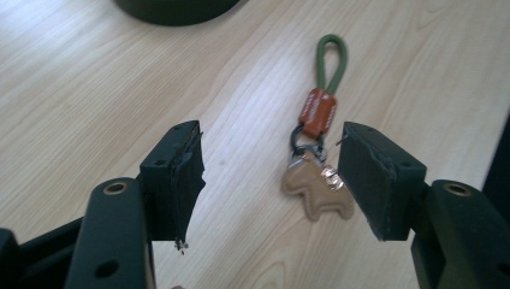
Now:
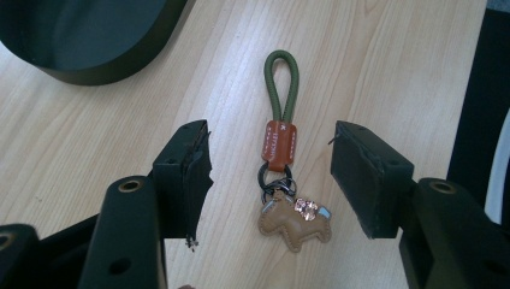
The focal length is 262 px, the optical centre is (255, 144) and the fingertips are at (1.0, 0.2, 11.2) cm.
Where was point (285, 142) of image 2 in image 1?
[324, 113]
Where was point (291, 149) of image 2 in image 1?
[328, 120]
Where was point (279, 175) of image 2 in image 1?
[312, 141]
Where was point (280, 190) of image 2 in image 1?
[311, 153]
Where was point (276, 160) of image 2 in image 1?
[312, 124]
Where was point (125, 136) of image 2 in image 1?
[170, 72]
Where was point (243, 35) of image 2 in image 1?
[302, 19]
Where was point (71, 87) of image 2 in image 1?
[133, 21]
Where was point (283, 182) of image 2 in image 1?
[314, 148]
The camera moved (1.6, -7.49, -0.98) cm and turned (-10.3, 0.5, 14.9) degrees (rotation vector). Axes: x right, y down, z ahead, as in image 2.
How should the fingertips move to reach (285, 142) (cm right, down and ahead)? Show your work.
In image 1: (324, 113)
Lens distortion: small
With the camera's turn undone = (324, 113) rotated by (10.3, -0.5, -14.9) degrees = (308, 47)
Parallax in y = 47 - 142 = -95 px
Pixels from centre = 47 - 144 = -97 px
Depth = (focal length · move down - pixels from centre · move ahead) / parallax = (262 · (-7.49) - (-97) · (-0.98)) / (-95) = (-1962.38 - 95.06) / (-95) = -2057.44 / (-95) = 21.7 cm
Right of the camera = (x - centre x) · depth / focal length = (285 - 255) · 21.7 / 262 = 2.5 cm
Down from the camera = (y - centre y) · depth / focal length = (142 - 144) · 21.7 / 262 = -0.2 cm
From the fingertips = (right, down, depth) - fingertips = (2.5, -0.2, 21.7) - (1.0, 0.2, 11.2) = (1.5, -0.4, 10.5) cm
Would closing now pinch that exact spot? no
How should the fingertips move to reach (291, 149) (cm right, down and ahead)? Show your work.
In image 1: (328, 120)
Lens distortion: small
With the camera's turn undone = (328, 120) rotated by (10.3, -0.5, -14.9) degrees = (313, 53)
Parallax in y = 53 - 149 = -96 px
Pixels from centre = 53 - 144 = -91 px
Depth = (focal length · move down - pixels from centre · move ahead) / parallax = (262 · (-7.49) - (-91) · (-0.98)) / (-96) = (-1962.38 - 89.18) / (-96) = -2051.56 / (-96) = 21.4 cm
Right of the camera = (x - centre x) · depth / focal length = (291 - 255) · 21.4 / 262 = 2.9 cm
Down from the camera = (y - centre y) · depth / focal length = (149 - 144) · 21.4 / 262 = 0.4 cm
From the fingertips = (right, down, depth) - fingertips = (2.9, 0.4, 21.4) - (1.0, 0.2, 11.2) = (1.9, 0.2, 10.2) cm
Would closing now pinch that exact spot? no
